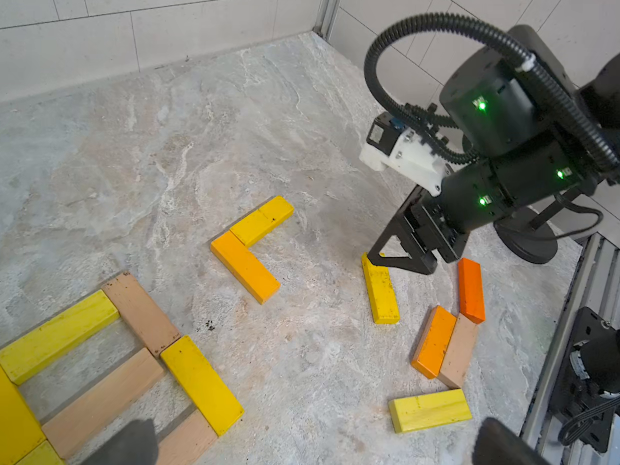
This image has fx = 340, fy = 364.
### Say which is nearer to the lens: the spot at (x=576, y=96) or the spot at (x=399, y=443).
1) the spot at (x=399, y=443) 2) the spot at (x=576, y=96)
2) the spot at (x=576, y=96)

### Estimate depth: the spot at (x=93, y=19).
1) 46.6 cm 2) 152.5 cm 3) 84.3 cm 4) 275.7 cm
1) 46.6 cm

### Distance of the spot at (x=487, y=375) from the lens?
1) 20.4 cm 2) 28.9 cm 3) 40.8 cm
3) 40.8 cm

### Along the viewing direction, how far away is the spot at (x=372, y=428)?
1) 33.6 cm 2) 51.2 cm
1) 33.6 cm

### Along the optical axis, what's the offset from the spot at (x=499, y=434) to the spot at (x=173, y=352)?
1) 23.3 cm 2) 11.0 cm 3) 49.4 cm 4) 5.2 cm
1) 23.3 cm

